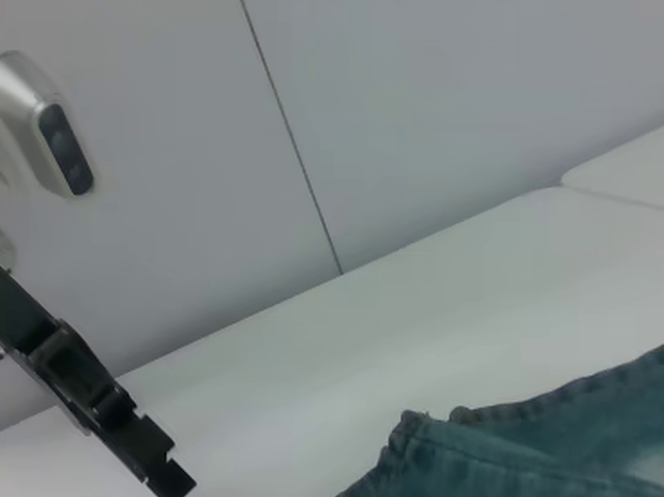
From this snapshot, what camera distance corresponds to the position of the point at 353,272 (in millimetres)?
893

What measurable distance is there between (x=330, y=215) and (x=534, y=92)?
0.202 metres

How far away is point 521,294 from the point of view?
0.731 meters

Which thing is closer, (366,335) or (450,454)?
(450,454)

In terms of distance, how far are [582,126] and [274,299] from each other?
0.305 metres

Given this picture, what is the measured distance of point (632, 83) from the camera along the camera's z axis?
0.949m

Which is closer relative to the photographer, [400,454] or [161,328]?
[400,454]

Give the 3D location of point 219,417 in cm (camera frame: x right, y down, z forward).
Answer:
(-7.5, 11.2, 71.4)

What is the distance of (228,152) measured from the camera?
0.856m

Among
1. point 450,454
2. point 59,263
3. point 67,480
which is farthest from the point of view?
point 59,263

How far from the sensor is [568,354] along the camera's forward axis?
0.627m

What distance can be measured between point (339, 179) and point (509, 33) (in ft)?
0.605

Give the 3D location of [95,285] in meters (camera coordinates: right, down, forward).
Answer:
(-0.186, 0.029, 0.849)

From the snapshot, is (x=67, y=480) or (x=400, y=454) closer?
(x=400, y=454)

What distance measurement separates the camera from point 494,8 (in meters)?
0.893

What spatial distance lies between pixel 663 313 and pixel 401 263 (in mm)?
275

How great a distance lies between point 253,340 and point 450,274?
158 mm

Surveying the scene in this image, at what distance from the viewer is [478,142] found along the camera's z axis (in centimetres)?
92.0

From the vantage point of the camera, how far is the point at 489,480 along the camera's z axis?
0.498 m

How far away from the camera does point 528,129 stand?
93.1 cm

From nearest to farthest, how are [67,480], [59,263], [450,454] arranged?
[450,454] → [67,480] → [59,263]

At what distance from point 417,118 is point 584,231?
0.178 meters

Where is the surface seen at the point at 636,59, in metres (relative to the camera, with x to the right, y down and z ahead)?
(0.260, -0.161, 0.944)
